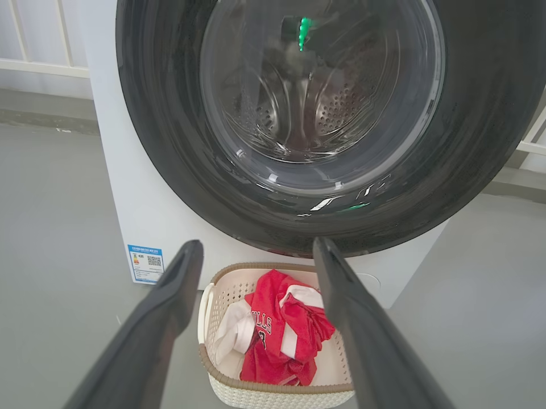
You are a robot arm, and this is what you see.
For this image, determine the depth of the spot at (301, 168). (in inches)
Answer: Estimated at 19 in.
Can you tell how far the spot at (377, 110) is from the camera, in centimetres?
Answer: About 43 cm from the camera.
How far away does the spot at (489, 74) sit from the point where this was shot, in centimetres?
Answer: 34 cm, roughly.
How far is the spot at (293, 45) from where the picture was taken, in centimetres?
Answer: Approximately 39 cm.
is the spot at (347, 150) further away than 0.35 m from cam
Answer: yes
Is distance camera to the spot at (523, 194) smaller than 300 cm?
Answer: yes
